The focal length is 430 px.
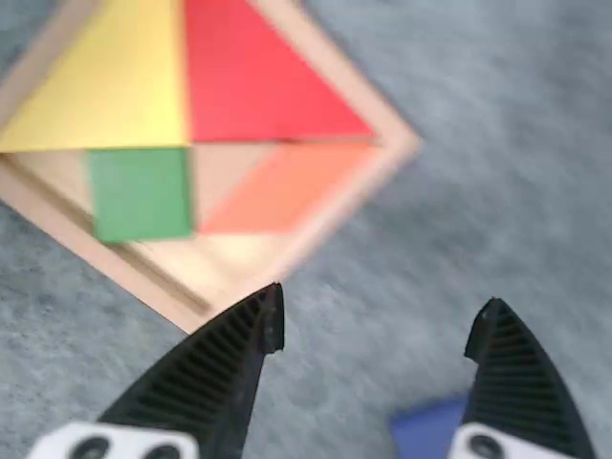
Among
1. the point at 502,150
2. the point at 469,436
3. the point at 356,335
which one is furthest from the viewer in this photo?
the point at 356,335

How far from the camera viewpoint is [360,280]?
0.625ft

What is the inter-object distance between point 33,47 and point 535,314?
231 millimetres

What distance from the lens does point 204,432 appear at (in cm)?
7.8

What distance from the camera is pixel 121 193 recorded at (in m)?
0.165

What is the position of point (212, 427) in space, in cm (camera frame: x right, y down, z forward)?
(-1.9, 3.6, 7.9)

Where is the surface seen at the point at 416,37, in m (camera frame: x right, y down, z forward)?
(0.037, -0.071, 0.160)

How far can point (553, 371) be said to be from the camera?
9.2 centimetres

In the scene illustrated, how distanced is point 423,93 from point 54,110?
0.136 meters

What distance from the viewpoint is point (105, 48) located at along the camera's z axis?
0.150 metres

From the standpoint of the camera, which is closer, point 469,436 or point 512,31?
point 469,436

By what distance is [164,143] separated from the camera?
6.30 inches

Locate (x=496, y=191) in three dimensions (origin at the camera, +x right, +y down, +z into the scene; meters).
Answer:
(0.076, -0.016, 0.181)

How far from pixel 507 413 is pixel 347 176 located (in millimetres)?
104

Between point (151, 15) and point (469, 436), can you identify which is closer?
point (469, 436)

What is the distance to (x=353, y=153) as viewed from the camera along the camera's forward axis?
6.46 inches

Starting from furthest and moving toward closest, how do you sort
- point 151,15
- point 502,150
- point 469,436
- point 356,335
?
point 356,335 → point 502,150 → point 151,15 → point 469,436

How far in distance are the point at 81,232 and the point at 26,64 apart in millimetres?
62

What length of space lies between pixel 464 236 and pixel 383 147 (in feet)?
0.184

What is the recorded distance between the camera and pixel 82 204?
0.170 m

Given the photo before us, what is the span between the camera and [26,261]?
176 millimetres

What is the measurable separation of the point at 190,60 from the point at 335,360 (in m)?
0.140
